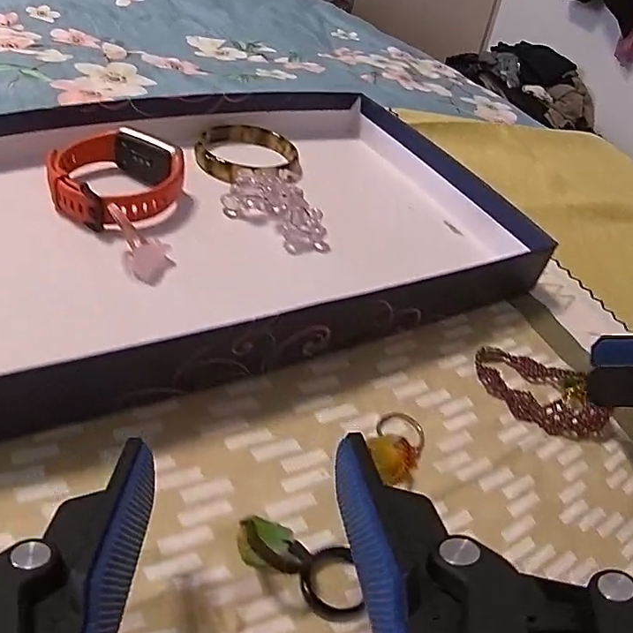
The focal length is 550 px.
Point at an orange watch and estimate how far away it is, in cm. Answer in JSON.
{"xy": [131, 151], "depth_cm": 27.5}
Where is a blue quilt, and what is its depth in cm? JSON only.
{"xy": [68, 8], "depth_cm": 81.6}
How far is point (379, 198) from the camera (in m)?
0.310
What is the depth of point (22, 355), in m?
0.188
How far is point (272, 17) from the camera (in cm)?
103.1
